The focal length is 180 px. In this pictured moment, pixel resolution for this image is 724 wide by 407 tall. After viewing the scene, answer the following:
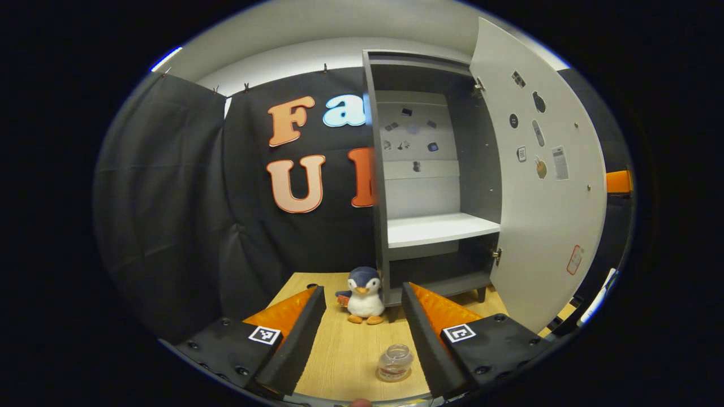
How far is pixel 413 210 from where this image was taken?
750mm

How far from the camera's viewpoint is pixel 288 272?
100.4 centimetres

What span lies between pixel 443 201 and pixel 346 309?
2.176 ft

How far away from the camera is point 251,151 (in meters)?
0.94

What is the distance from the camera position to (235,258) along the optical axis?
843 millimetres

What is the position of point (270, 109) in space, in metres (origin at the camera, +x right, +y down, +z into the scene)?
(-0.577, -0.698, 0.897)

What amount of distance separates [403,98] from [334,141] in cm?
44.3

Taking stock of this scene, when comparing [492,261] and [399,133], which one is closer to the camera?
[492,261]

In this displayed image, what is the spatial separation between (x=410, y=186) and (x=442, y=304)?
68.1 cm

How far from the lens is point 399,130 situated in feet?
2.36

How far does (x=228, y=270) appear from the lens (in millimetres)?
785

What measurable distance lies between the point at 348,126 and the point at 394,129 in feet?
1.01

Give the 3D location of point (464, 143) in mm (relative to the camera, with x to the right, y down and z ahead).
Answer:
(438, -296, 634)

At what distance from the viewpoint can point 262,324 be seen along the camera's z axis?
0.240 ft

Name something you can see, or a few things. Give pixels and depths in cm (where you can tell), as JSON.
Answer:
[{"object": "small clear bottle", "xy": [394, 363]}, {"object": "wooden table", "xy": [339, 362]}, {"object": "plush penguin", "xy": [363, 294], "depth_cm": 52.8}, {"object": "grey cabinet", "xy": [379, 169], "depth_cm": 41.4}]

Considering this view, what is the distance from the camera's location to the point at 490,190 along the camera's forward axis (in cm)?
50.3

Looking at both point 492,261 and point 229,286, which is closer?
point 492,261

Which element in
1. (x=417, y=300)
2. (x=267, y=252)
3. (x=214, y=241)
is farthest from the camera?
(x=267, y=252)
